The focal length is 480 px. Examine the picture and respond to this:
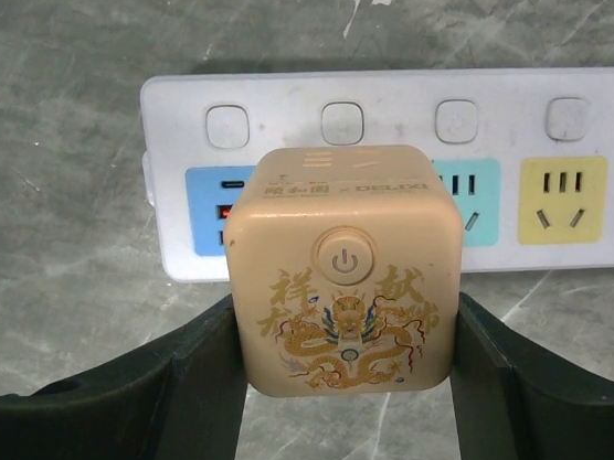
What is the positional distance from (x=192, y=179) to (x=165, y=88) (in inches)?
1.29

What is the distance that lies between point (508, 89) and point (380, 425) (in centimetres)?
17.0

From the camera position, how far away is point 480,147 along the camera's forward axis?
0.567 feet

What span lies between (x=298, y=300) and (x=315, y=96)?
0.088m

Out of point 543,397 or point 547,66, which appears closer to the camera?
point 543,397

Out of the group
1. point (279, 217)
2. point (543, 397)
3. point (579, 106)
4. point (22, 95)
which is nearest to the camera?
point (543, 397)

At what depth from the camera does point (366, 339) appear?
11.8cm

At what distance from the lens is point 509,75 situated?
0.546ft

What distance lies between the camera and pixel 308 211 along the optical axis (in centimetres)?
10.9

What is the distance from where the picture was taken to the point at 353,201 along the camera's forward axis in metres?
0.109

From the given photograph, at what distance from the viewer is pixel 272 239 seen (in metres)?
0.111

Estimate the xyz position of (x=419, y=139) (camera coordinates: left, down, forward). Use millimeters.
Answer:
(-42, -33, 174)

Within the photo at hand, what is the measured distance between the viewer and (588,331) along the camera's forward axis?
0.710ft

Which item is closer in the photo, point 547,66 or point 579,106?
point 579,106

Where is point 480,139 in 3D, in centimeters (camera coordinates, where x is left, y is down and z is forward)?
(-6.5, -3.4, 17.2)

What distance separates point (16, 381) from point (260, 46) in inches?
7.68

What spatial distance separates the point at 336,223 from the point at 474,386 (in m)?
0.049

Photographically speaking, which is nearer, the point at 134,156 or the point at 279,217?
the point at 279,217

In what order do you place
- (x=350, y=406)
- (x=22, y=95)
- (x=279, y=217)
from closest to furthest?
(x=279, y=217), (x=22, y=95), (x=350, y=406)

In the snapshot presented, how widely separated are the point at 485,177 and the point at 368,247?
88 mm

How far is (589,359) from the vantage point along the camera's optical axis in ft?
0.720

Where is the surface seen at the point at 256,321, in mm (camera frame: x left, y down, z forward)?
(12, 22, 119)

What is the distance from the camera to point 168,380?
0.088m
